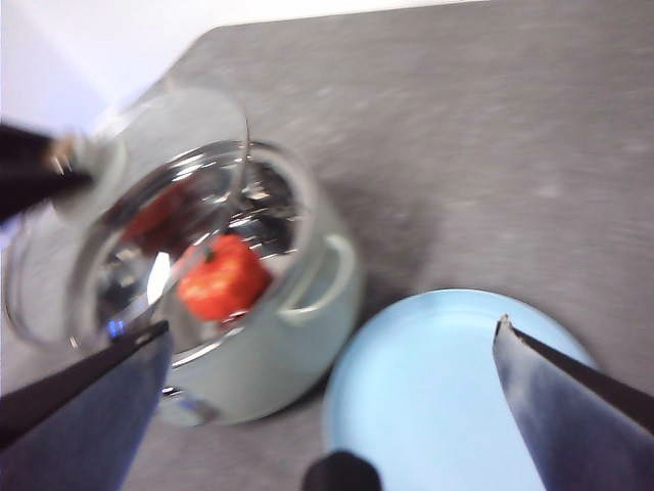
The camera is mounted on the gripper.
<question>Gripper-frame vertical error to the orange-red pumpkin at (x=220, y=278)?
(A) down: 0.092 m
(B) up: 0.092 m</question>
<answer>A</answer>
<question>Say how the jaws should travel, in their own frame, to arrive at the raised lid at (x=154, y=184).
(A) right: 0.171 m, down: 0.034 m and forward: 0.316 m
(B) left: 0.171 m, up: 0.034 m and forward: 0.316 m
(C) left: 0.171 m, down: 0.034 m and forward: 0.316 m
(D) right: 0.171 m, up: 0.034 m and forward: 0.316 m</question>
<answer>C</answer>
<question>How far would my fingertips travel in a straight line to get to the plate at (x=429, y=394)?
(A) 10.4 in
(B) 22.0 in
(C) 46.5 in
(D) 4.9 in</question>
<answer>A</answer>
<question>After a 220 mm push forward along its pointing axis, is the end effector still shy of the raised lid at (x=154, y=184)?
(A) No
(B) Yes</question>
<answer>B</answer>
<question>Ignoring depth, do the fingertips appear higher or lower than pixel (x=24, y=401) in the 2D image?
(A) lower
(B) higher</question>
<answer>B</answer>
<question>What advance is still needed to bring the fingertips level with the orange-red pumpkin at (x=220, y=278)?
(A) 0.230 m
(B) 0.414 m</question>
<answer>A</answer>
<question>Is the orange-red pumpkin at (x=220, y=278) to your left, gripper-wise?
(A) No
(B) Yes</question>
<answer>B</answer>
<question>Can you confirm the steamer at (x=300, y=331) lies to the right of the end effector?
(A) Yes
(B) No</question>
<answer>B</answer>
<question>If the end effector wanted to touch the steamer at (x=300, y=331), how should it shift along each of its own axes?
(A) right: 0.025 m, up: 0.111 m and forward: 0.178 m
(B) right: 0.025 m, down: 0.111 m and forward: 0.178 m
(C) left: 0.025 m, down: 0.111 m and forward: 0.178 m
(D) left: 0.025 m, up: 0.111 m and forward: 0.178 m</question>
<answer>C</answer>
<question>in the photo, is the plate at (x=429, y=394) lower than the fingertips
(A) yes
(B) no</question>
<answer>A</answer>
